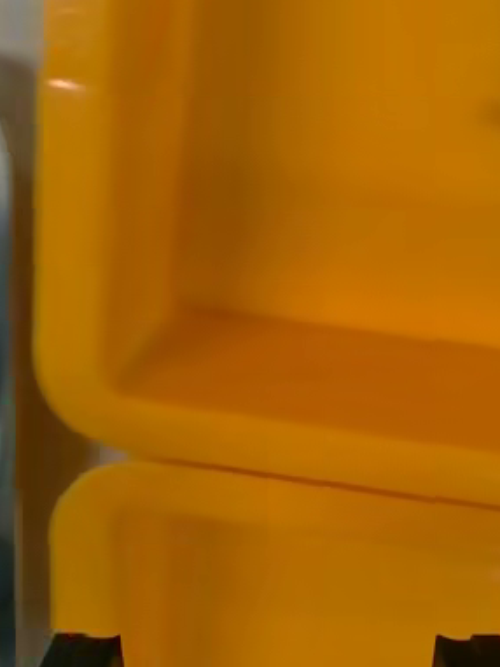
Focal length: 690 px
### I want to know how far point (387, 652) is from the camera. I need it in centimeters. Roughly is fine.
That's 28 centimetres.

### What is the depth value of point (65, 196)? I need it in centimeters. Roughly is fine.
16 centimetres or so.

### Please report the distance between the lens and point (161, 468). I need it in centimeters. Roughly is fine.
The camera is 18 centimetres from point (161, 468).

